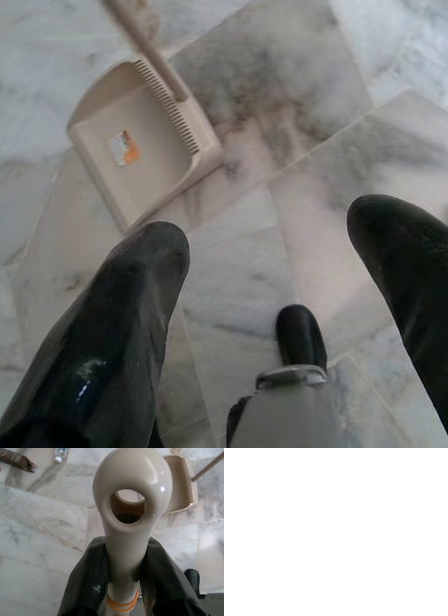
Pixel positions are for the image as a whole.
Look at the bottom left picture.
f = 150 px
How far is the point at [178, 508] from me, looking through this camera?
(A) 0.373 m (B) 0.658 m
-> (B) 0.658 m
Out of the point at [124, 573] and the point at [51, 601], which one is the farther away?
(A) the point at [51, 601] (B) the point at [124, 573]
-> (A) the point at [51, 601]
checking depth order, the point at [212, 464] or the point at [67, 533] nearer the camera?
(A) the point at [212, 464] (B) the point at [67, 533]
-> (A) the point at [212, 464]
Distance from the point at [124, 573] to the point at [178, 508]?
(A) 0.333 m (B) 0.664 m (C) 2.639 m (D) 1.324 m
-> (B) 0.664 m
